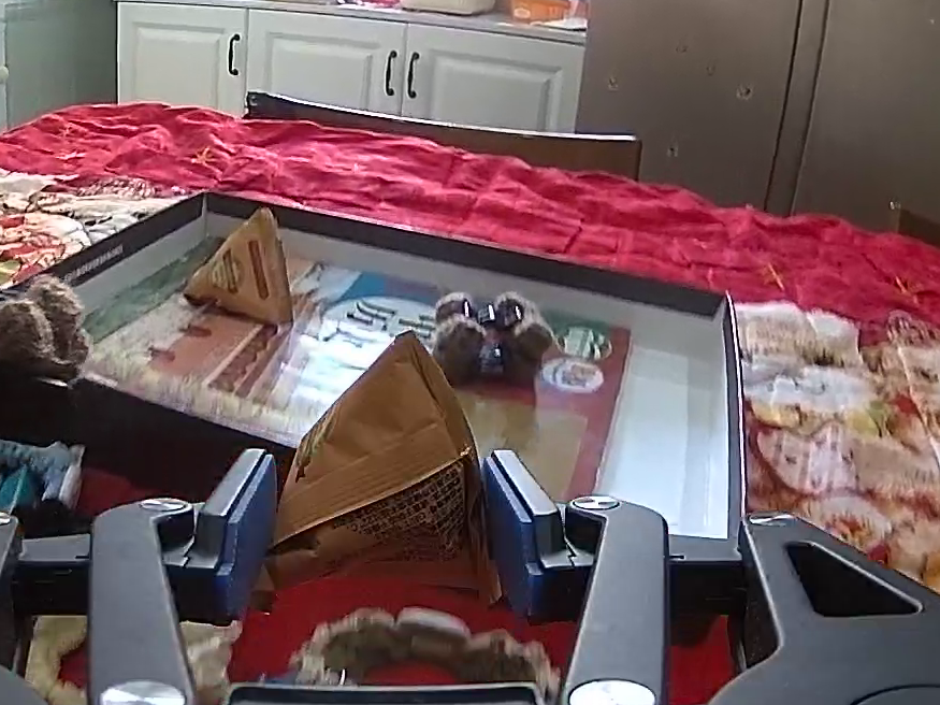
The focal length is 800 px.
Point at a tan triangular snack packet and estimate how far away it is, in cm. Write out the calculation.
Position in the image: (245, 278)
Opposite edges: (220, 246), (292, 314)
Size in pixels = sqrt((292 - 220)^2 + (314 - 246)^2) = 99 px
Physical size: about 5.1 cm
Depth = focal length * physical size / size in pixels = 800 * 5.1 / 99 = 41.2 cm
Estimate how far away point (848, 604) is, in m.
0.071
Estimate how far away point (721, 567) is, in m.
0.084
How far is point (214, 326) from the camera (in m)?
0.400
